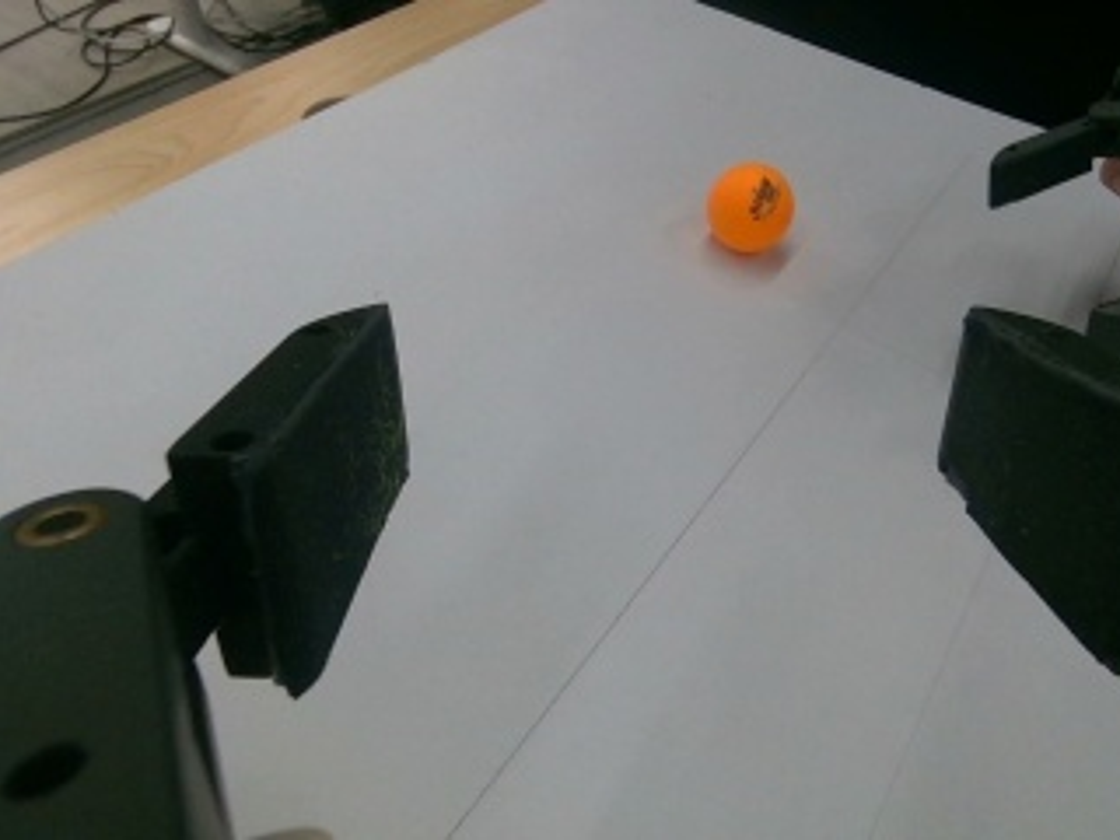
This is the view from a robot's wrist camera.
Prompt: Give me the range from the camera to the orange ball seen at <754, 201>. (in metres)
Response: 0.336 m

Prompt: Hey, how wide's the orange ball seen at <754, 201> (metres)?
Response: 0.038 m

